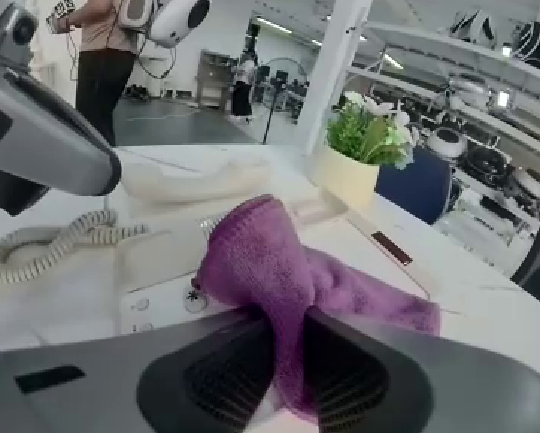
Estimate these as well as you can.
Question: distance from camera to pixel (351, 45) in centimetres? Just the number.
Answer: 157.0

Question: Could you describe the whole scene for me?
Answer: In the foreground, a gripper holds a purple cloth above a white table with a pale corded telephone and a potted plant with white flowers. Another dark piece of robotic equipment reaches in from the left. Behind the table is a bright workspace with people standing and shelves full of equipment.

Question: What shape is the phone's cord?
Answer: Coiled, like a spiral

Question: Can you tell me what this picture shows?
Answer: A gripper is pinching a purple cloth over a white table that holds a corded telephone and a potted plant.

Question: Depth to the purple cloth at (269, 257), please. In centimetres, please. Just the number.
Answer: 10.5

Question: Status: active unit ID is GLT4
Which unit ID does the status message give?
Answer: GLT4

